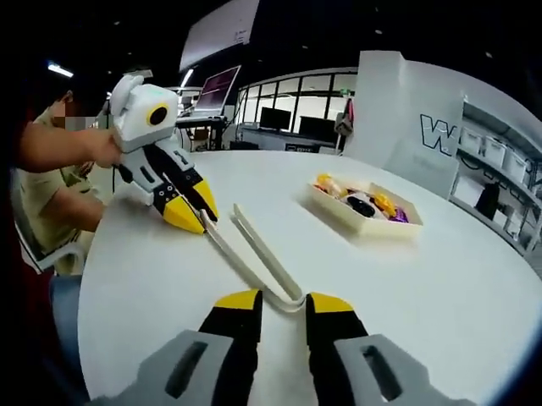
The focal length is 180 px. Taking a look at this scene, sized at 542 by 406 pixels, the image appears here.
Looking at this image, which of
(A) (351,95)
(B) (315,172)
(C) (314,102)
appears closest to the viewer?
(B) (315,172)

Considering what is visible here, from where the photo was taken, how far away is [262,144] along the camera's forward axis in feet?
8.032

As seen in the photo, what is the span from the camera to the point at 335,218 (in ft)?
0.841

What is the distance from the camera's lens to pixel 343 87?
9.417ft

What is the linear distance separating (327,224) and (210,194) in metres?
0.155

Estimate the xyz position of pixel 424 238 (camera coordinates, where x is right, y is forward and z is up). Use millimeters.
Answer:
(251, 238, -47)

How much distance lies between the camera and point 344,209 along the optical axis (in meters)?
0.221

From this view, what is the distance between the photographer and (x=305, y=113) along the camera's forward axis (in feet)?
12.248

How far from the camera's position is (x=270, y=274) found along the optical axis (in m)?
0.144

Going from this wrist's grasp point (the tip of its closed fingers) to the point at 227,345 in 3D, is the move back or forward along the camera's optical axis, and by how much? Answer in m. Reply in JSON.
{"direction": "back", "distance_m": 0.078}

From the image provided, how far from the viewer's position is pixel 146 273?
11.4 centimetres

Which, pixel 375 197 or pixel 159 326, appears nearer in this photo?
pixel 159 326

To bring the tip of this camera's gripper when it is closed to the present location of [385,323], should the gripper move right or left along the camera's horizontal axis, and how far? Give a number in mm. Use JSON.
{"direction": "right", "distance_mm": 72}

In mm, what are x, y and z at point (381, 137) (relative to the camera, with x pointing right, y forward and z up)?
(1430, 2118, 1080)

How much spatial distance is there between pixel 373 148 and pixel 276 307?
2709 mm

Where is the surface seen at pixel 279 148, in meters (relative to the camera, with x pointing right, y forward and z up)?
(-0.039, 2.226, 0.835)

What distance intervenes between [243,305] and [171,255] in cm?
10.1

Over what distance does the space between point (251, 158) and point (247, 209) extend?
13.84 inches

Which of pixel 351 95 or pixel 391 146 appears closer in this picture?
pixel 391 146

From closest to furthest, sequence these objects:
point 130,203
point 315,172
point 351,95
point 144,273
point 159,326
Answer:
point 159,326 → point 144,273 → point 130,203 → point 315,172 → point 351,95

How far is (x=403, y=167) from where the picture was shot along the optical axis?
204.6 cm

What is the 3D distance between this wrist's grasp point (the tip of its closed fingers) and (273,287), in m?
0.020

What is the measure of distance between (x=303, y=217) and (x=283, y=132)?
9.229 ft

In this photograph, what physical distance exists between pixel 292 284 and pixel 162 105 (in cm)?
21.2

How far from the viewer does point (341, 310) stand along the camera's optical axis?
0.081 meters

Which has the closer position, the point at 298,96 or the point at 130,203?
the point at 130,203

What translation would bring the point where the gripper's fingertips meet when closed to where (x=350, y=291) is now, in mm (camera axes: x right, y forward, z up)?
(48, 9, -13)
